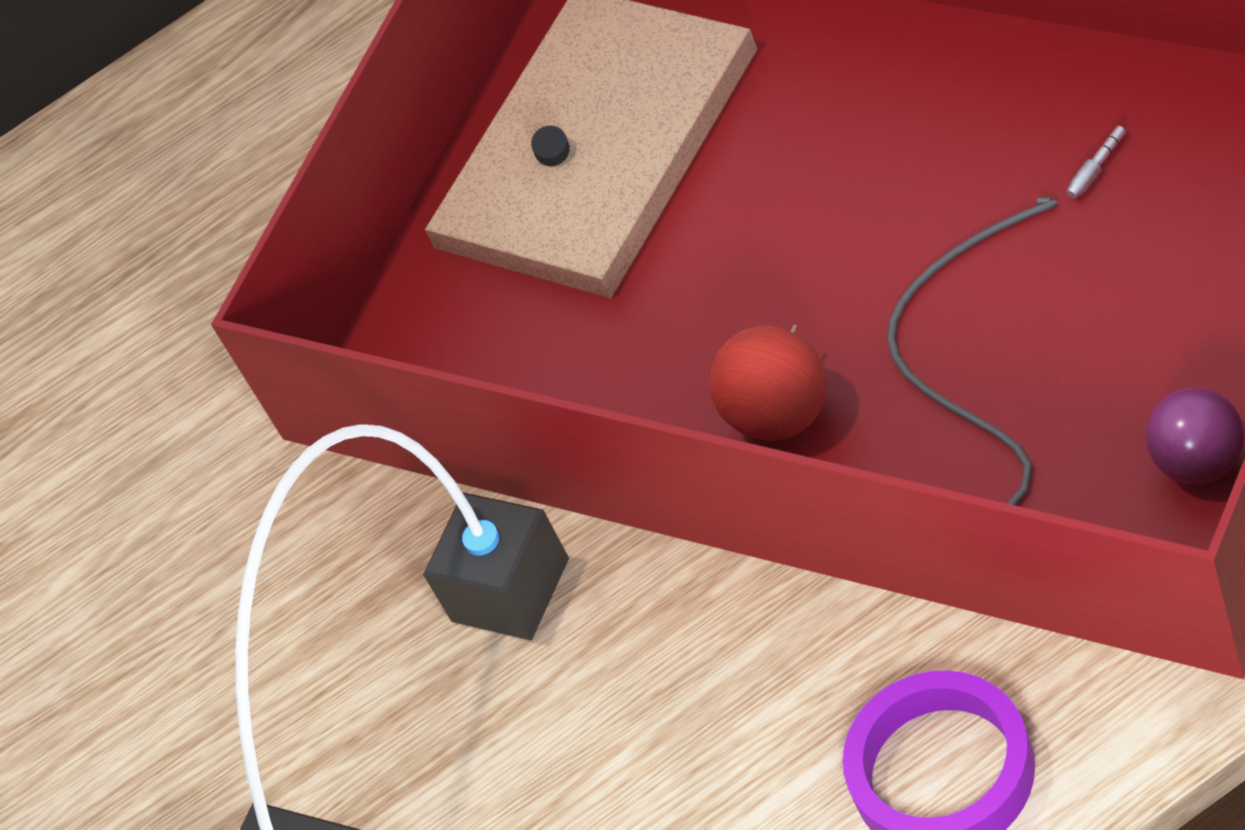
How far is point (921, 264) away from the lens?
2.003m

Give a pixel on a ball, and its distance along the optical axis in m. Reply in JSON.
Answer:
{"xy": [1194, 435], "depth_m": 1.832}

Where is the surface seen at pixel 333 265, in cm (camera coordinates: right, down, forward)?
(-17.3, -8.9, 206.3)

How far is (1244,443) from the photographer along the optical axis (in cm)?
187.7

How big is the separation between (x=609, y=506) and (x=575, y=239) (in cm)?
19.1

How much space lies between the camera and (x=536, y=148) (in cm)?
208.5

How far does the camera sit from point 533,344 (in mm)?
2047

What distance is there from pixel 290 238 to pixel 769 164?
292 mm

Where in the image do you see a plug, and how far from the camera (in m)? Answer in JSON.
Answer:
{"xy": [1093, 165], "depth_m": 1.998}

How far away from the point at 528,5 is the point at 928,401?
1.403 feet

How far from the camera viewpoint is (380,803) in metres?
1.900

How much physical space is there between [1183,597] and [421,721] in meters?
0.438

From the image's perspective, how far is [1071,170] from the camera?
2.012 m

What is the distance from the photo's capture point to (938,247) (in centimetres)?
200.7

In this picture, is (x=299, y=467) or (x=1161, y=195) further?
(x=1161, y=195)

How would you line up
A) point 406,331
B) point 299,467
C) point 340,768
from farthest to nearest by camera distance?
point 406,331, point 340,768, point 299,467

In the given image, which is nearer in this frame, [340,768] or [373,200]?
[340,768]

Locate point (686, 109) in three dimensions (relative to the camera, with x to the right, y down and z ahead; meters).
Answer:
(0.038, -0.185, 2.090)

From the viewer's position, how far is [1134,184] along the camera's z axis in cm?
199.5
